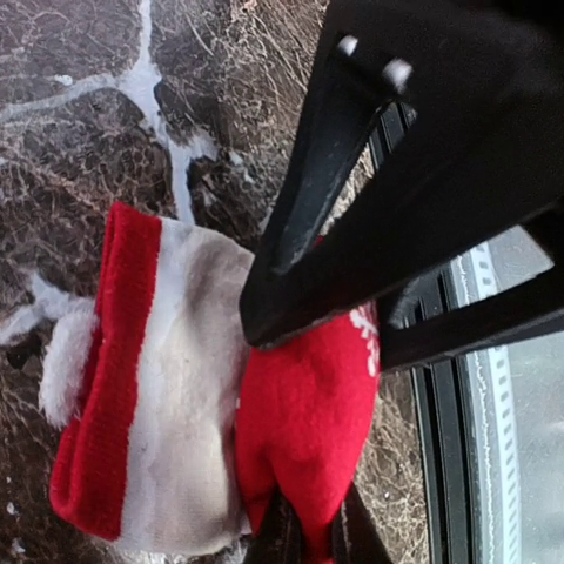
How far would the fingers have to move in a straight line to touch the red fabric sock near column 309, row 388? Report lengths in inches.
Approx. 1.2 in
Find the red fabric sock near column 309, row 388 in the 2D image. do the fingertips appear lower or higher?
Lower
